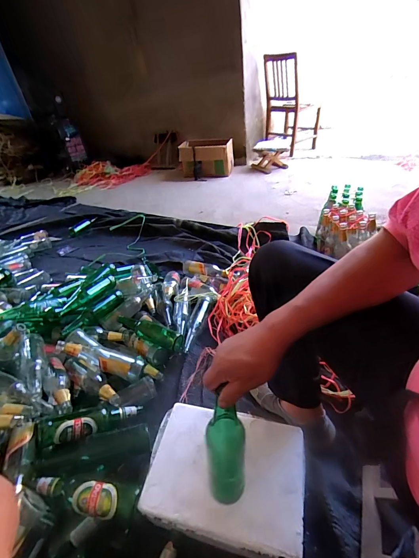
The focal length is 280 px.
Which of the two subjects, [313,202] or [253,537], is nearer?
[253,537]

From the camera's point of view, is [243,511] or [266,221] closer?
[243,511]

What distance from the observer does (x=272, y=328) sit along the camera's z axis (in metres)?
0.392

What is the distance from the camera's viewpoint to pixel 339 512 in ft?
1.912

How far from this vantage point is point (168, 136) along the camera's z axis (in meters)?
2.551

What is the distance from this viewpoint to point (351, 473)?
64.1 cm

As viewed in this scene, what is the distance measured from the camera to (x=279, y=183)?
2.126 metres

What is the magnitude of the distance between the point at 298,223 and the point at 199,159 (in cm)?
114.4

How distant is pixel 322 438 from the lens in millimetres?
687

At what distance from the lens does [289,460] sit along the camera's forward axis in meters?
0.592

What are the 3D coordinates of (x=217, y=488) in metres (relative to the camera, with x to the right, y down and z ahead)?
(0.013, 0.345, 0.460)

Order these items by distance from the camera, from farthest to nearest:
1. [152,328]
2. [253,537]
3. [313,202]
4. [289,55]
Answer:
[289,55]
[313,202]
[152,328]
[253,537]

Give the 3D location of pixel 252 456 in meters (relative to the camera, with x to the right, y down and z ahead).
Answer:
(0.092, 0.382, 0.603)

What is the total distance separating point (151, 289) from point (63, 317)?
328 mm

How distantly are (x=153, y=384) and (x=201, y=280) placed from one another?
0.498 m

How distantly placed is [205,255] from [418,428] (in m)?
1.161

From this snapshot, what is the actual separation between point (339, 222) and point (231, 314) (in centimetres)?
56.2

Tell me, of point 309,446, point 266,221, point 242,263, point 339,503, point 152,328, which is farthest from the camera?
point 266,221

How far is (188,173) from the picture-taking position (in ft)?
8.510

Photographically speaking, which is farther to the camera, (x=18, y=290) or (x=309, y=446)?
(x=18, y=290)

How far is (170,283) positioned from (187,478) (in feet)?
2.245

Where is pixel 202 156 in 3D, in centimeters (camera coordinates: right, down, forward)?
(-6.1, -101.0, 231.6)

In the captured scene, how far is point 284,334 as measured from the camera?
15.43 inches
